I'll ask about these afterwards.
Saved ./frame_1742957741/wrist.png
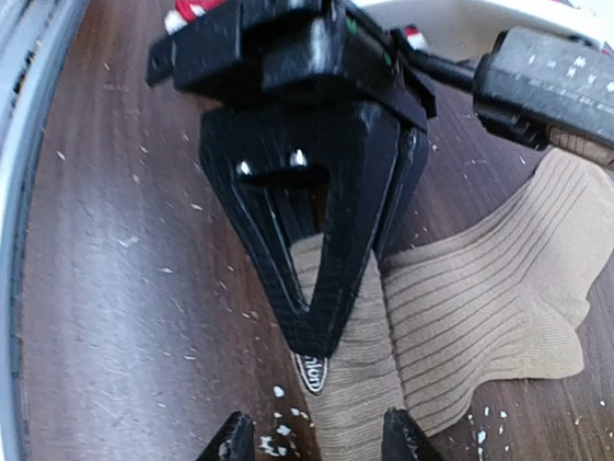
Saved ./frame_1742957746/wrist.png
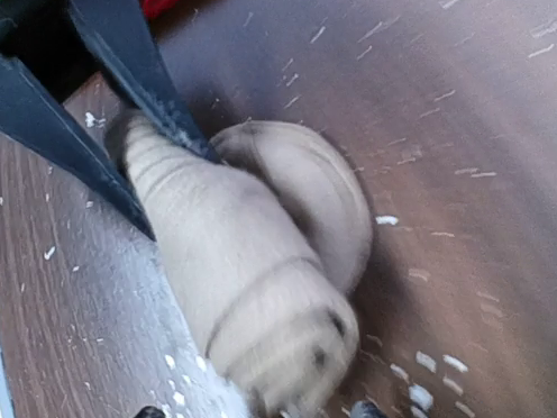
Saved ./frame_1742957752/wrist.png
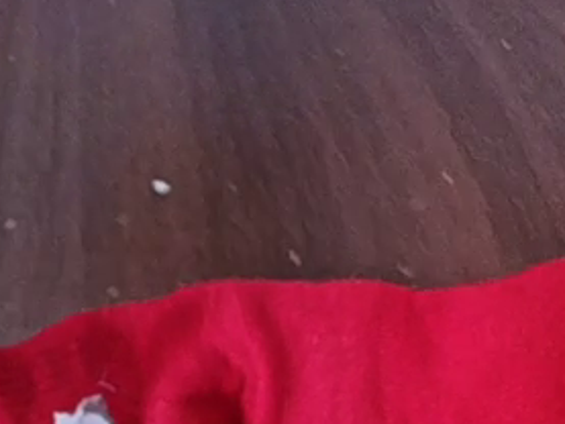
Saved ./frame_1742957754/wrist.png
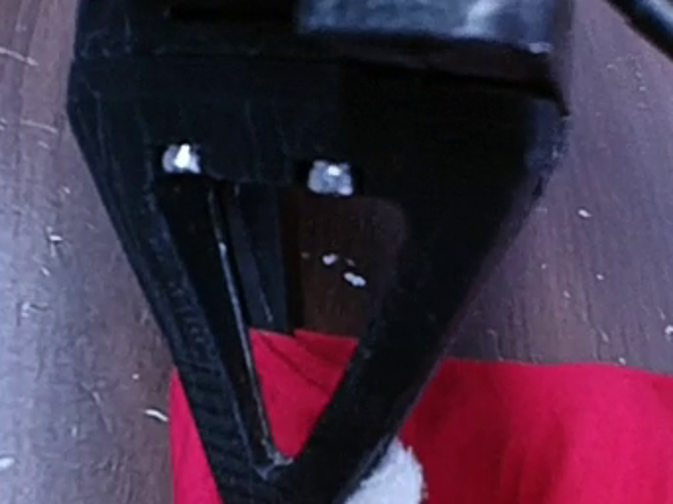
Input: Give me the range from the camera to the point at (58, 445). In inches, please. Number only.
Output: 4.5
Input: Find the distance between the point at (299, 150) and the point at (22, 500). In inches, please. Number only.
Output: 3.3
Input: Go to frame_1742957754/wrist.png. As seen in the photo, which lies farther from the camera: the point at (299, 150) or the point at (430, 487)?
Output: point at (430, 487)
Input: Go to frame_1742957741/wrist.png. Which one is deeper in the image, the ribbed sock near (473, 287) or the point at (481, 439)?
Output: ribbed sock near (473, 287)
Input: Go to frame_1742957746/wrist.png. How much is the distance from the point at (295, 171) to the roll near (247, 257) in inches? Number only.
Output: 2.2
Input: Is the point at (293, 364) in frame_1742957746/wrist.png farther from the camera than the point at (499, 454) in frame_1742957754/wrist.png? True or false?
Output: false
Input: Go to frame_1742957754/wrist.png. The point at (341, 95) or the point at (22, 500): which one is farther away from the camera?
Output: point at (22, 500)
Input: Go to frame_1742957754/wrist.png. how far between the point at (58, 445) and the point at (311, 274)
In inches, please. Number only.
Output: 2.5
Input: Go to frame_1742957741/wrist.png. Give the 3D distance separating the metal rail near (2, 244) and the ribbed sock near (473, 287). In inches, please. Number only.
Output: 8.8
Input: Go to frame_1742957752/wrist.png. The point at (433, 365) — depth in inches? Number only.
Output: 4.1
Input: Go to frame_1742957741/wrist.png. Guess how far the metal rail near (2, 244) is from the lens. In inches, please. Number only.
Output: 5.2
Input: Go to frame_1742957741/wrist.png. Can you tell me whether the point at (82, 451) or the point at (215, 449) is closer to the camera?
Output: point at (215, 449)
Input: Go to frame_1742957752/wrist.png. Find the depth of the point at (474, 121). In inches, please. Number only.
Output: 5.5
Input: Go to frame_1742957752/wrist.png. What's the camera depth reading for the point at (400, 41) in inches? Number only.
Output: 6.1
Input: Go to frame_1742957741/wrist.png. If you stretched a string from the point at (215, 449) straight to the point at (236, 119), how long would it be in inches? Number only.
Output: 3.7
